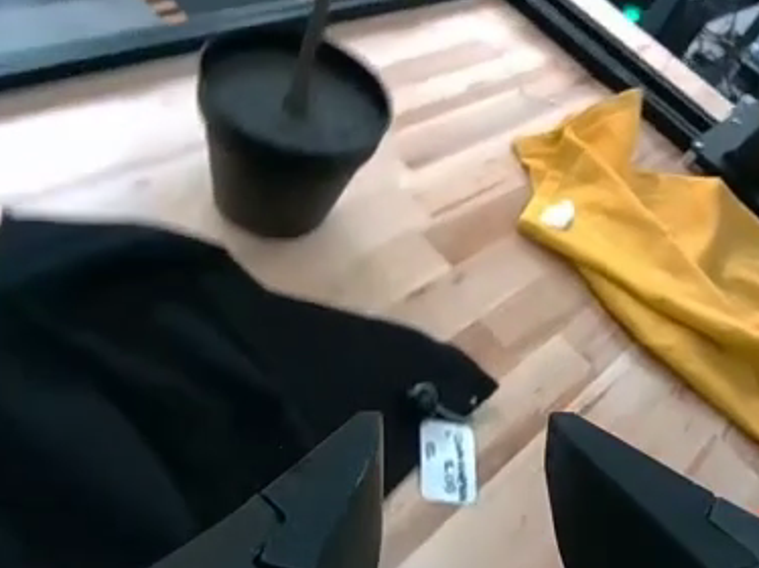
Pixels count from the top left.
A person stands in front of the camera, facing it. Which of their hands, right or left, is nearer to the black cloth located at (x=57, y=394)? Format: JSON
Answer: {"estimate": "right"}
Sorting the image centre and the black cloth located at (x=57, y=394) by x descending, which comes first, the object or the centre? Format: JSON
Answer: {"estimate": "the centre"}
